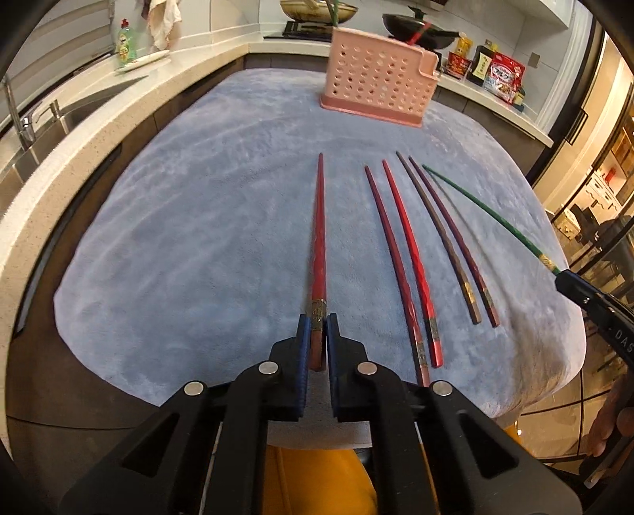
From where this photo was taken, how far away is the point at (406,56)? Use a full sentence. Answer: Looking through the camera, the point at (406,56) is about 10.1 inches away.
How far is the point at (394,384) from me, looking through this camera? Use a full sentence. Answer: The point at (394,384) is at a depth of 2.5 inches.
Depth-wise, which is further back, the point at (147,121) or the point at (289,373)? Use a full sentence. Answer: Of the two, the point at (147,121) and the point at (289,373), the farther is the point at (147,121).
Quick one: depth of the point at (477,388)? Use a full sentence. Answer: Looking through the camera, the point at (477,388) is about 5.8 inches away.
Say the depth of the point at (222,297). Use a full sentence. Answer: Seen from the camera, the point at (222,297) lies at a depth of 6.5 inches.
